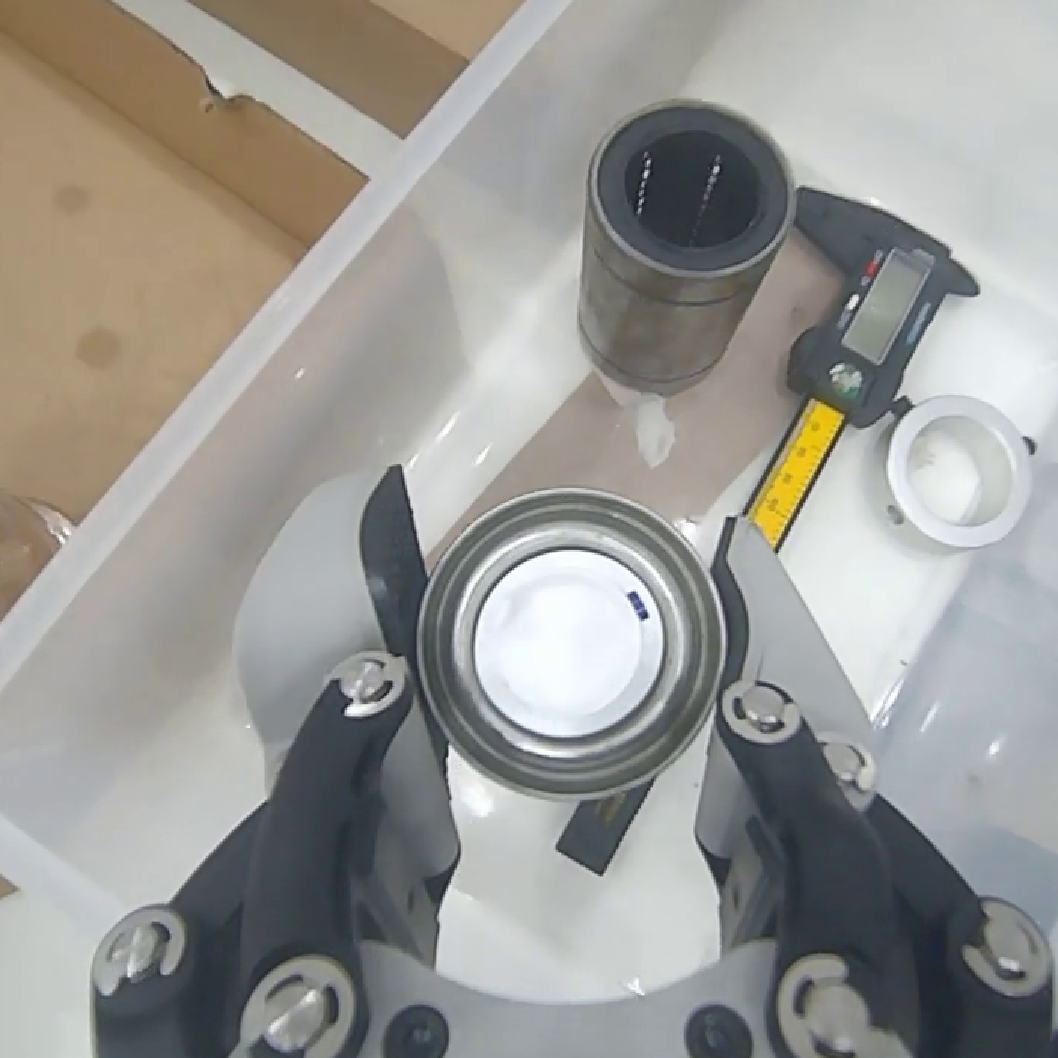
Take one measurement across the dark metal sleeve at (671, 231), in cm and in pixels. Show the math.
Real span ≈ 7.8 cm
Edges: (603, 369), (731, 113)
Span in pixels = sqrt((731 - 603)^2 + (369 - 113)^2) = 286 px
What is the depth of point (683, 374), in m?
0.22
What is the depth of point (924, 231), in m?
0.24
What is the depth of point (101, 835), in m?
0.14
